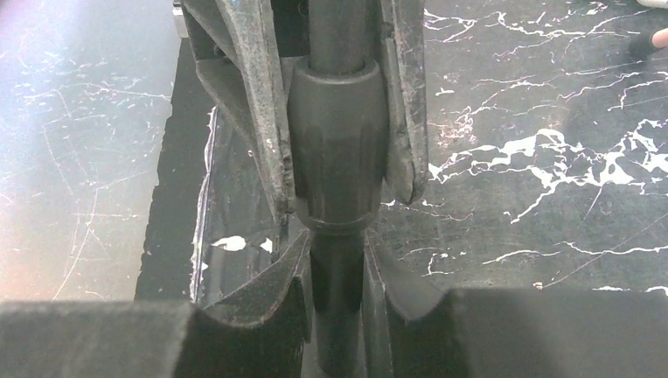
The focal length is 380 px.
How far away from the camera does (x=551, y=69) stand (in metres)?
0.332

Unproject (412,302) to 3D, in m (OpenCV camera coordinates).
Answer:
(0.016, 0.023, 0.077)

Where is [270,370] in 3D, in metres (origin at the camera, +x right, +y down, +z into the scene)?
(-0.011, 0.031, 0.064)

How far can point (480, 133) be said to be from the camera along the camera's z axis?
31.9 cm

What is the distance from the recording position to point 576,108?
0.311 m

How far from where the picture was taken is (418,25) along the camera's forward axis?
8.9 cm

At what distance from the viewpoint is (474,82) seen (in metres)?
0.343

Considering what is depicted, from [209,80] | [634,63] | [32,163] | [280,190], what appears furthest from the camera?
[32,163]

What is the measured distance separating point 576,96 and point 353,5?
0.314 metres

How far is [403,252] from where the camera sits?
0.288m

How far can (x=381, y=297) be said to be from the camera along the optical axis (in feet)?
0.288

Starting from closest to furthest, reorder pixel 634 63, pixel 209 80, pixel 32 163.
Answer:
pixel 209 80 < pixel 634 63 < pixel 32 163

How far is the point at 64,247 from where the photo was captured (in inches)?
14.00

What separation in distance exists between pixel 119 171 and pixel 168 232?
98 mm

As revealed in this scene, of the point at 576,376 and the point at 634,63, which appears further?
the point at 634,63

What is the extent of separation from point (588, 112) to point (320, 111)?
312 mm

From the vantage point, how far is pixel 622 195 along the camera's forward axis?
272 millimetres

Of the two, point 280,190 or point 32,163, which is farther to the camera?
point 32,163

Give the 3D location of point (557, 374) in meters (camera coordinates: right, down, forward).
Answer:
(0.018, 0.015, 0.029)

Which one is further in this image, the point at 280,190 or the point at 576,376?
the point at 280,190

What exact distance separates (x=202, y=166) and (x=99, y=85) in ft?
0.658

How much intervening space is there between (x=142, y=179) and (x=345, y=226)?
1.071ft

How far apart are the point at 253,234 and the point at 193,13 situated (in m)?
0.228
